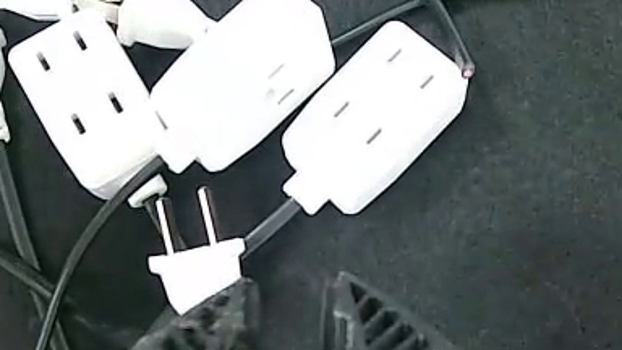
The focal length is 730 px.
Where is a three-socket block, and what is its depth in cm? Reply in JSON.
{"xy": [88, 96], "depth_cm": 20.7}
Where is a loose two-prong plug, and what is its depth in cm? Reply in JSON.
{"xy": [195, 258], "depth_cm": 19.2}
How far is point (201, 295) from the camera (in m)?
0.19
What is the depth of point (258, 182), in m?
0.21
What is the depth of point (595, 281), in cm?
19.6
